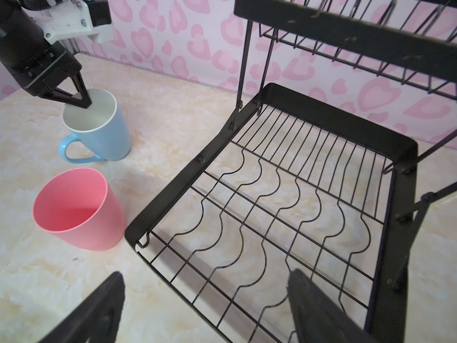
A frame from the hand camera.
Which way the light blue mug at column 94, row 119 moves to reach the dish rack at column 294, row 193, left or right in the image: right.
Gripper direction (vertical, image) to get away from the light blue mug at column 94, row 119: down.
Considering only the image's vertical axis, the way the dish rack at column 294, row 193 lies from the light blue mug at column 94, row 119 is down.
